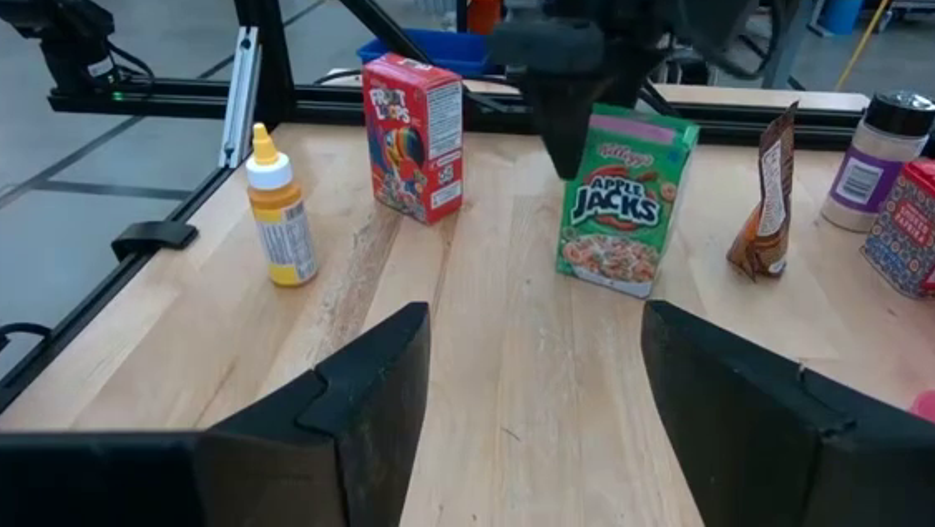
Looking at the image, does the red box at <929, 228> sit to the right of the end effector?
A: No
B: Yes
B
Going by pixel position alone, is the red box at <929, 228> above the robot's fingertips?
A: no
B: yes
B
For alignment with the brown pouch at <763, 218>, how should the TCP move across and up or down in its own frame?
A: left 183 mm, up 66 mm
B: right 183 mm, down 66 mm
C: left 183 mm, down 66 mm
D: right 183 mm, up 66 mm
B
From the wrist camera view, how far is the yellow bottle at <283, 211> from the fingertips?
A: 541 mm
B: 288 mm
B
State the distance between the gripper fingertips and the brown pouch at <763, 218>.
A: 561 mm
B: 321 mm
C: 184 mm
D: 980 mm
B
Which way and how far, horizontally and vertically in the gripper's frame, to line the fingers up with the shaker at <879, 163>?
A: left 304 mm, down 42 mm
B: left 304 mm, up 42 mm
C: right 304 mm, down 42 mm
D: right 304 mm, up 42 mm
C
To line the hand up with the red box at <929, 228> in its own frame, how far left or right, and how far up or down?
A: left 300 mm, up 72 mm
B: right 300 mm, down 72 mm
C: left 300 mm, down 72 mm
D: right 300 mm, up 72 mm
B
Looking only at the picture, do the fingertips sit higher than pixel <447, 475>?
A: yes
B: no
A
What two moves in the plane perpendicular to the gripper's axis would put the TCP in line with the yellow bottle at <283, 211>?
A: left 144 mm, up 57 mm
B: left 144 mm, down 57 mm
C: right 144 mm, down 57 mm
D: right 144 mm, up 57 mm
B
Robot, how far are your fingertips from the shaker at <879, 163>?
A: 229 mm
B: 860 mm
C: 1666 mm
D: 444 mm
D
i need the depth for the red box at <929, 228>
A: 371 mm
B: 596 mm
A
